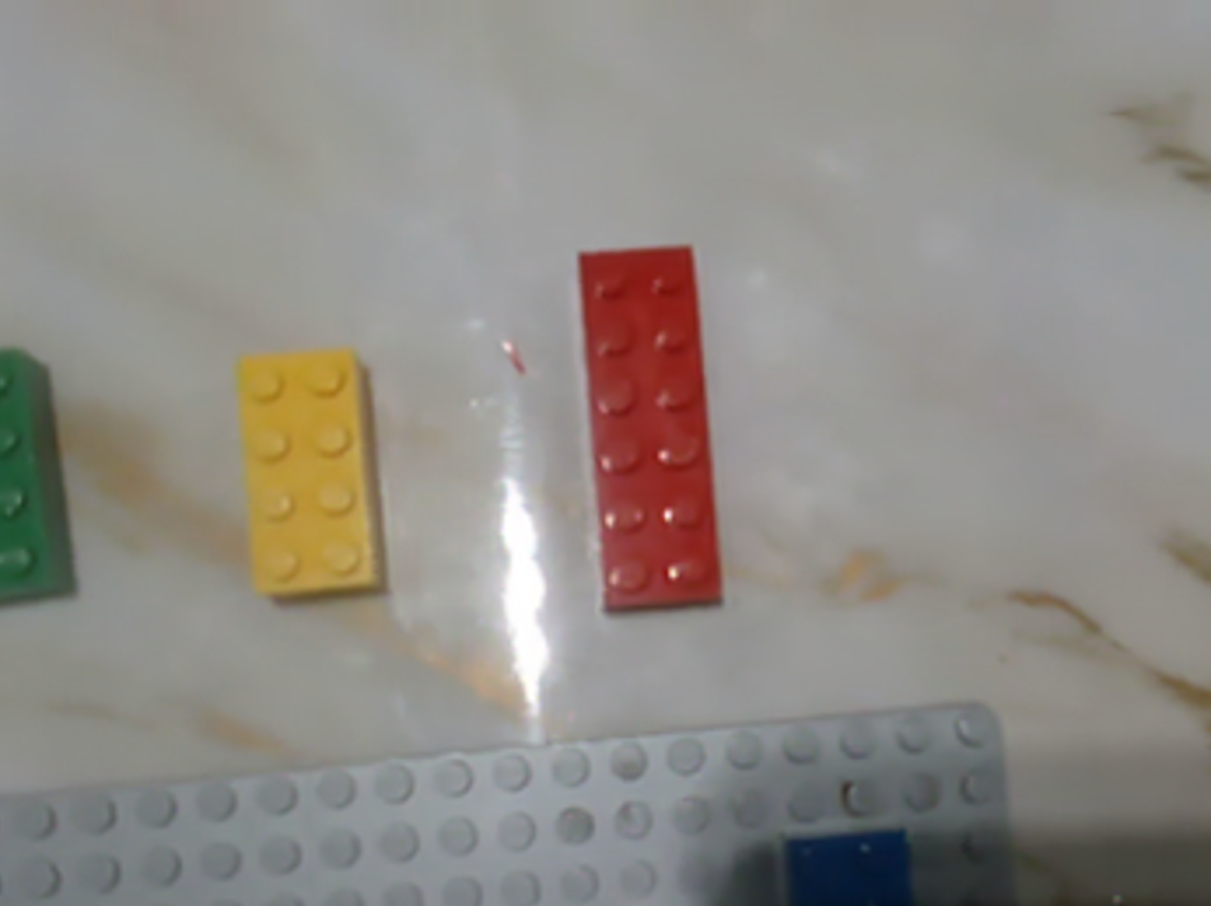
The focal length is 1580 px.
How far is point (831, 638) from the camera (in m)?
0.222
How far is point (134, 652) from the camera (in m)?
0.220
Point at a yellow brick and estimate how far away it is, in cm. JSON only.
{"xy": [302, 404], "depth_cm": 21.3}
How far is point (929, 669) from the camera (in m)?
0.223
